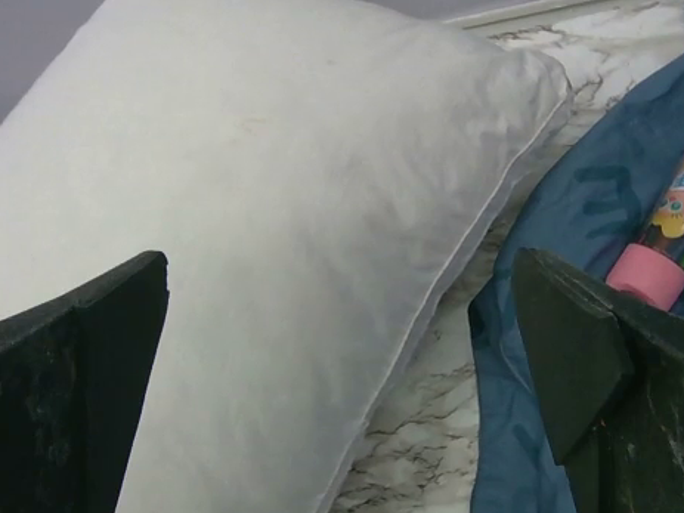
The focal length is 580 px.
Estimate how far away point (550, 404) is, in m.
0.12
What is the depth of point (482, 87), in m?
0.37
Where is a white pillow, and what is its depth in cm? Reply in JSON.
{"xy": [319, 153], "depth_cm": 32.3}
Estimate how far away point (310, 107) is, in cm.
33.2
